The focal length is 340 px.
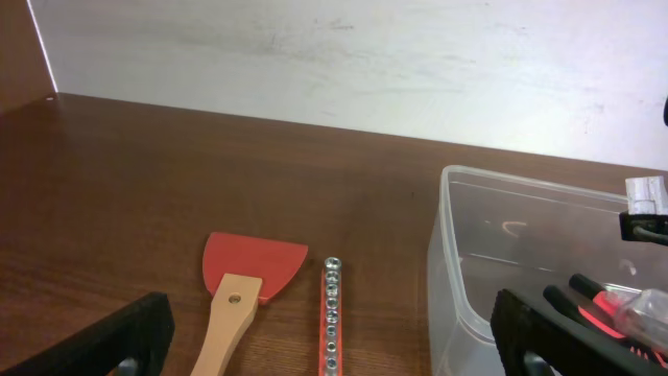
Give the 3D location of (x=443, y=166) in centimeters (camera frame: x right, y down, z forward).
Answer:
(17.3, -3.6, 54.2)

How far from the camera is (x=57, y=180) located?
1.324ft

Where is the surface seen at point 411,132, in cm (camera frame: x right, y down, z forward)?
(14.1, -10.4, 62.0)

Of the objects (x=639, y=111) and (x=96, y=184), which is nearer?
(x=96, y=184)

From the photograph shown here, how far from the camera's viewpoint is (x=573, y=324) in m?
0.070

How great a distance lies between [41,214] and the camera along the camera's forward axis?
350 mm

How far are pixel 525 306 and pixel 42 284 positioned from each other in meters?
0.355

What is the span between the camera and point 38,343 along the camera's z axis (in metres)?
0.240

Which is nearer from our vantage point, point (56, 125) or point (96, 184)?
point (96, 184)

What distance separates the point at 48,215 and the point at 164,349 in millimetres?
362

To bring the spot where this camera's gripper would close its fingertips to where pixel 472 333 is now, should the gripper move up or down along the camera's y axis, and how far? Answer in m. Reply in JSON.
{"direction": "down", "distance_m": 0.045}

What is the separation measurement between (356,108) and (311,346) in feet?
1.430

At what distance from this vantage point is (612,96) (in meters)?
0.558

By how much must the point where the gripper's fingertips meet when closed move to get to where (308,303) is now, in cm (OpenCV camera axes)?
(-2.2, 6.6, 20.1)

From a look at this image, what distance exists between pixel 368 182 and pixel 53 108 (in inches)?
21.46

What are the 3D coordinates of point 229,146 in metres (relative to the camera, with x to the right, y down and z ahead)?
(-0.162, -0.064, 0.519)

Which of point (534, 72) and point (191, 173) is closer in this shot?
point (191, 173)

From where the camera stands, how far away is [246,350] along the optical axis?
0.253m

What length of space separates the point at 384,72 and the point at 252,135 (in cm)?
24.5

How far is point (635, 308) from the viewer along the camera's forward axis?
1.062ft

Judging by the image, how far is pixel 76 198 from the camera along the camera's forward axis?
0.378 m

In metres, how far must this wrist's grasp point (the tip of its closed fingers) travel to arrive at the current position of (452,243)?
0.158

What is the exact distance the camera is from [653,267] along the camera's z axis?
0.342 m

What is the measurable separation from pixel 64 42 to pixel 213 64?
261mm

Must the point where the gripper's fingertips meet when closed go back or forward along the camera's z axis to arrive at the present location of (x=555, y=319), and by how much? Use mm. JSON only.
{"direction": "back", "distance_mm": 23}

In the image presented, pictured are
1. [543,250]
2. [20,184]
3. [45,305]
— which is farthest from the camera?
[20,184]

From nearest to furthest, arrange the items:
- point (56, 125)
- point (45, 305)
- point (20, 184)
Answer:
point (45, 305) < point (20, 184) < point (56, 125)
